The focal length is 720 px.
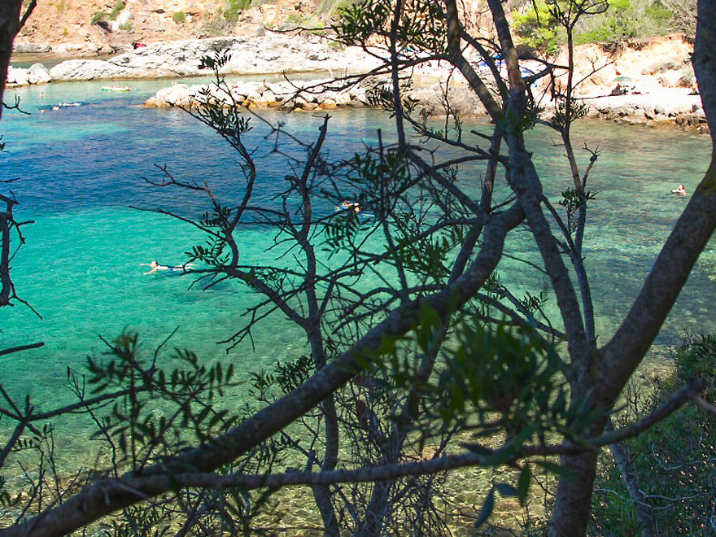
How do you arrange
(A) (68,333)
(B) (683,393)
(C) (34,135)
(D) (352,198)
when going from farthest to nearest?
1. (C) (34,135)
2. (A) (68,333)
3. (D) (352,198)
4. (B) (683,393)

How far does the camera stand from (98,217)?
15.2m

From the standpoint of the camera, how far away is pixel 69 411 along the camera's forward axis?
6.32ft

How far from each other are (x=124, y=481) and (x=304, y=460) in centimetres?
609

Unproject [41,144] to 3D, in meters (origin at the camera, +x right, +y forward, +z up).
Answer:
(-9.21, 20.98, 3.62)

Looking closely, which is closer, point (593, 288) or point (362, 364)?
point (362, 364)

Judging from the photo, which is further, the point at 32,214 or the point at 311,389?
the point at 32,214

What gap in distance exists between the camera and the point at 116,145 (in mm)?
21016

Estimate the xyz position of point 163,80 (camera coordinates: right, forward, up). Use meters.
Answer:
(-9.38, 34.67, 9.07)

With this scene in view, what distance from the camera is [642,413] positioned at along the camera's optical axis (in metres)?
6.32

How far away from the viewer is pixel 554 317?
32.3 ft

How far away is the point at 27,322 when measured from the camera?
10.8m

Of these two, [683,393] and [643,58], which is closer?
[683,393]

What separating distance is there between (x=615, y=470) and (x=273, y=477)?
16.3 ft

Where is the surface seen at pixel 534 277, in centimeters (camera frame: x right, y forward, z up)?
(272, 1114, -13)

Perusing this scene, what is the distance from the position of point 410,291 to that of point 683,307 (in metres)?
9.15

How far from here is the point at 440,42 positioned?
2.94 m

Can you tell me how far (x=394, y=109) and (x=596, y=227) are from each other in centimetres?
1175

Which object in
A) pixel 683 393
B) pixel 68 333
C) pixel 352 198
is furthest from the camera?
pixel 68 333

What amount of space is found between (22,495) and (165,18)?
4941cm

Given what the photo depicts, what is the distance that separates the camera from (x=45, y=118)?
25054mm

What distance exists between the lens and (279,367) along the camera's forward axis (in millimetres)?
3093

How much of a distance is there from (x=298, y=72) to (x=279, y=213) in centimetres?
3563
